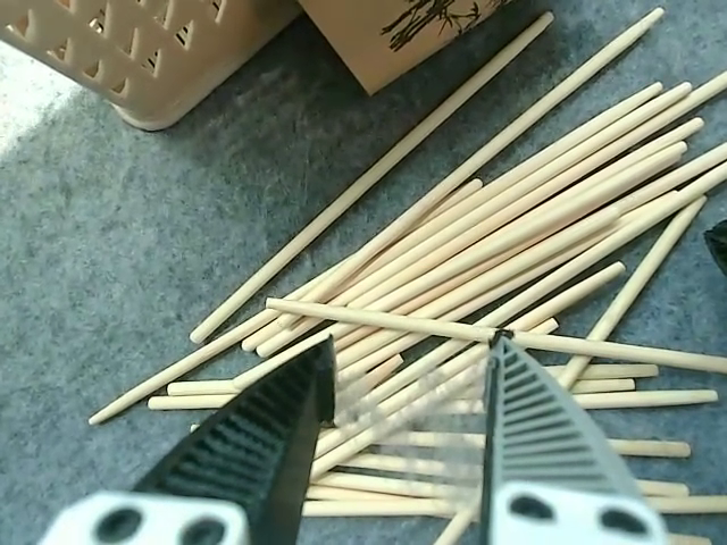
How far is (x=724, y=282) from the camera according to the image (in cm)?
19.2

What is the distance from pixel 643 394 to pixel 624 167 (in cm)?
8.4

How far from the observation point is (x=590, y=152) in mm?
193

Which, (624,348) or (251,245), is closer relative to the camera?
(624,348)

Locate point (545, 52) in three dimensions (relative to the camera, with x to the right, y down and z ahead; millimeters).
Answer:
(72, -86, 203)

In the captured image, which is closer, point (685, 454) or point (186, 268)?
point (685, 454)

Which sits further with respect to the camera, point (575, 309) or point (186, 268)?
point (186, 268)

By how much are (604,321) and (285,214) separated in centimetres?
13.1

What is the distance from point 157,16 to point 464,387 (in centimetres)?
16.9

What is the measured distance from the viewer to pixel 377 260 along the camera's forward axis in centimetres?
20.3

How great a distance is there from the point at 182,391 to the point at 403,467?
0.10 metres

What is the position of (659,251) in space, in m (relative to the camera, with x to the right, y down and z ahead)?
(0.110, -0.008, 0.191)

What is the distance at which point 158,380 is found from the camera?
21.5 cm

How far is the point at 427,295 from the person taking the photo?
197mm

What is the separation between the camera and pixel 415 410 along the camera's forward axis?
0.643 feet

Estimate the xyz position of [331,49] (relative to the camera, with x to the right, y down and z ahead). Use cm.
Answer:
(-1.3, -9.3, 21.5)

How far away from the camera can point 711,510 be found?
18.3cm

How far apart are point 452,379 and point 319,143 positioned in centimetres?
11.0

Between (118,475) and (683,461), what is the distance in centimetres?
22.5

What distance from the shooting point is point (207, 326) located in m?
0.21

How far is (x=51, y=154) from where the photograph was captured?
23.0 cm
